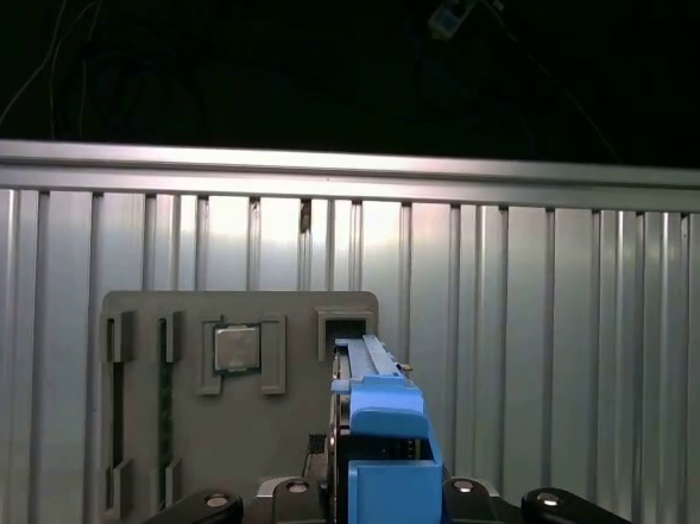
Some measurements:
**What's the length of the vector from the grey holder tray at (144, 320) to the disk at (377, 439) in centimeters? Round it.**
28 cm

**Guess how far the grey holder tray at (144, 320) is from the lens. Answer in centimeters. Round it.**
35 cm

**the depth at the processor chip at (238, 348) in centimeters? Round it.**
35 cm

